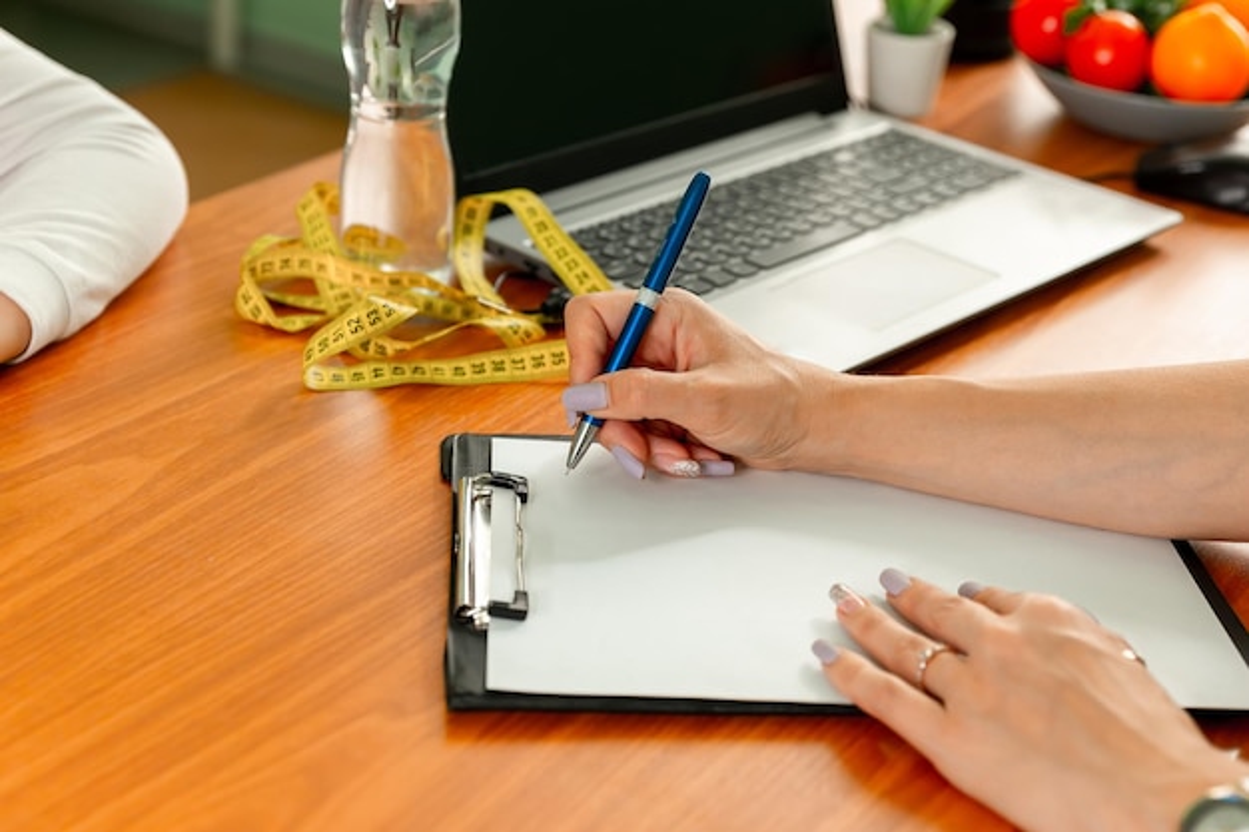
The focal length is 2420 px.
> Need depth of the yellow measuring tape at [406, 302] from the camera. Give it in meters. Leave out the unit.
1.33
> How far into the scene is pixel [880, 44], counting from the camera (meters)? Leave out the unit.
1.66
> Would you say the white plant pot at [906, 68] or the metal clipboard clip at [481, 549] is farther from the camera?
white plant pot
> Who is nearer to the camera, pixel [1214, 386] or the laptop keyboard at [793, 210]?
pixel [1214, 386]
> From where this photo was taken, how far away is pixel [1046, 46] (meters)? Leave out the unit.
1.67
